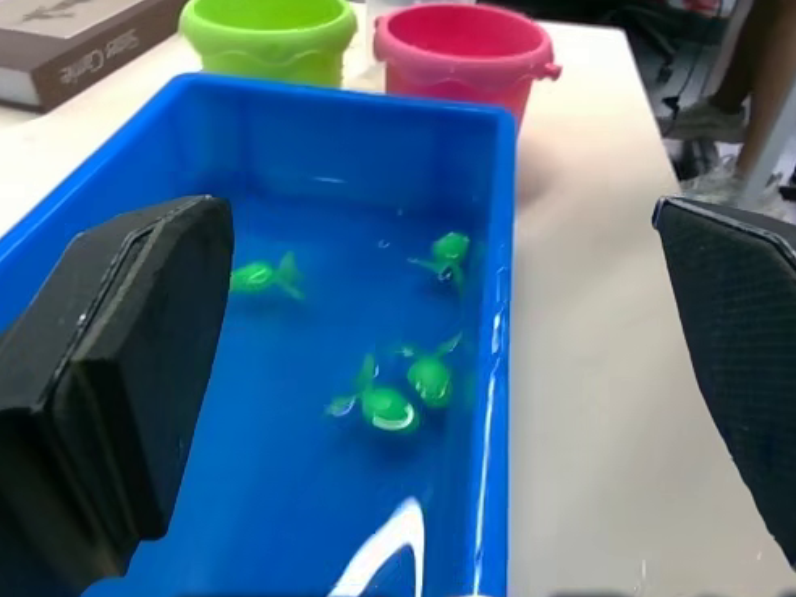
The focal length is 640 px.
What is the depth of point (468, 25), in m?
0.447
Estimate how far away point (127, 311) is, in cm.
6.2
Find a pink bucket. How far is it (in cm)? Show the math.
Location: (492, 63)
Opposite edges: (376, 32), (551, 78)
Span in the image = sqrt((551 - 376)^2 + (78 - 32)^2) = 181 px
Actual span ≈ 11.0 cm
Depth = focal length * actual span / span in the image = 640 * 11.0 / 181 = 38.9 cm
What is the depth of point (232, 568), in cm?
20.5
